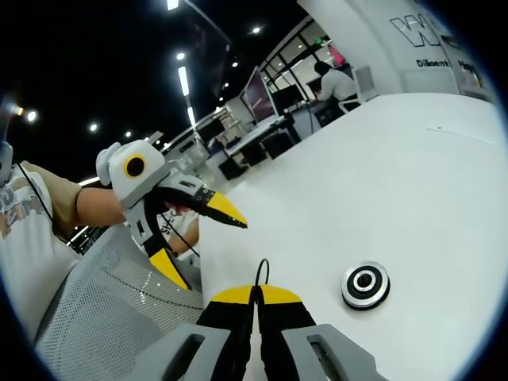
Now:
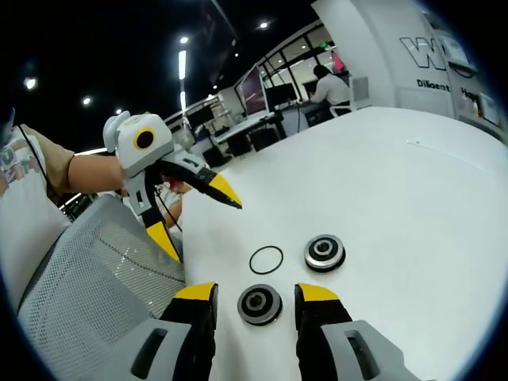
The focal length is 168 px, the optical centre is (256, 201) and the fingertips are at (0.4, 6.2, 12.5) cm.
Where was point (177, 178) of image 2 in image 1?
[176, 202]
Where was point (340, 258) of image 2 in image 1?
[385, 291]
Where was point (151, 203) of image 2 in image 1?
[152, 232]
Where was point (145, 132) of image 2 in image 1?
[134, 159]
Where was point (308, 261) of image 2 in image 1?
[345, 298]
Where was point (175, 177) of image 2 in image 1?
[173, 202]
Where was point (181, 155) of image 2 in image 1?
[177, 178]
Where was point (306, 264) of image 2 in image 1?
[344, 301]
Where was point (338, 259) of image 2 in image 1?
[382, 293]
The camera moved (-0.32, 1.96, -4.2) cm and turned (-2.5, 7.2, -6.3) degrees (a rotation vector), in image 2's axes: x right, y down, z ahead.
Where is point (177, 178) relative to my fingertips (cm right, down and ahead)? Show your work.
Same point in image 1: (176, 202)
Lens distortion: too large to triangulate
Depth ≈ 21.4 cm
Right of the camera ≈ -10.9 cm
Down from the camera ≈ -3.2 cm
Offset = (right, down, depth) − fingertips = (-10.9, -3.2, 21.4) − (0.4, 6.2, 12.5) = (-11.3, -9.4, 8.9) cm
Would closing now pinch that exact spot? no
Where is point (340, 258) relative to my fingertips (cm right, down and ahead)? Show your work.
Same point in image 1: (385, 291)
Lens distortion: too large to triangulate
Depth ≈ 14.5 cm
Right of the camera ≈ 8.4 cm
Down from the camera ≈ 5.6 cm
Offset = (right, down, depth) − fingertips = (8.4, 5.6, 14.5) − (0.4, 6.2, 12.5) = (8.0, -0.6, 2.0) cm
Would closing now pinch that exact spot? no
